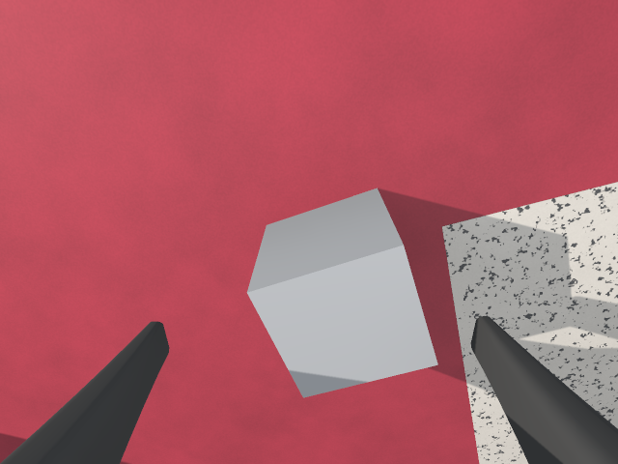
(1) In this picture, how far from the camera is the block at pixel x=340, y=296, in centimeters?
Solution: Maybe 10.1 cm.
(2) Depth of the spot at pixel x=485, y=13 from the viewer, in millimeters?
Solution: Close to 109 mm.
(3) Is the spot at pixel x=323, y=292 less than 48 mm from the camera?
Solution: nope
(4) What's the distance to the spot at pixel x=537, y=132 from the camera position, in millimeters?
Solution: That's 124 mm.
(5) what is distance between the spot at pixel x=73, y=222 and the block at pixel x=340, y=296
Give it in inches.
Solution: About 4.4 in, straight-line.
